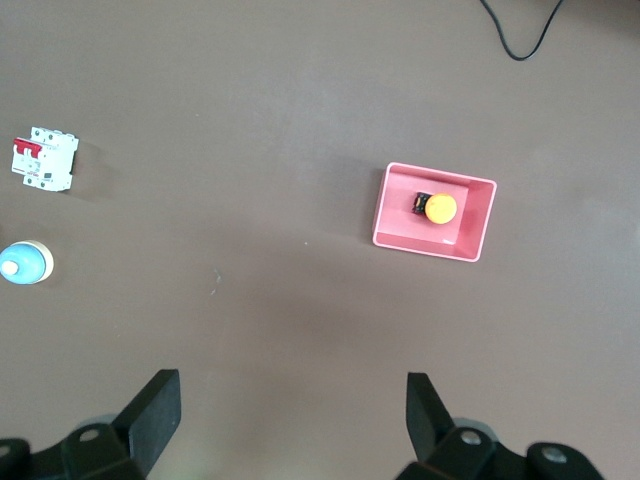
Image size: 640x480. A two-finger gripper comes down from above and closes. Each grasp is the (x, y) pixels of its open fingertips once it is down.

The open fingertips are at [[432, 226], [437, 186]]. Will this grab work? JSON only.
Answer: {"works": true}

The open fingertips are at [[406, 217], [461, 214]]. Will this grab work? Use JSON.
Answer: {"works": true}

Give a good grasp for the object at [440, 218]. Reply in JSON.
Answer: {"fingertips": [[428, 227], [440, 184]]}

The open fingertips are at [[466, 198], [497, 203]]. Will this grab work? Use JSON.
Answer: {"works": true}

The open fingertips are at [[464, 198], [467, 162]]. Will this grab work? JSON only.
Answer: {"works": true}

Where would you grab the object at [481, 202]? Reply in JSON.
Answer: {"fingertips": [[440, 270], [446, 234]]}

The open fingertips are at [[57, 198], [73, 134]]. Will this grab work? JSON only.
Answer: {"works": false, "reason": "slips"}

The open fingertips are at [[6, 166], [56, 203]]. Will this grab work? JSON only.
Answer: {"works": false, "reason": "slips"}

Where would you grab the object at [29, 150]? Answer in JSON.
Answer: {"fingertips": [[32, 189], [48, 125]]}

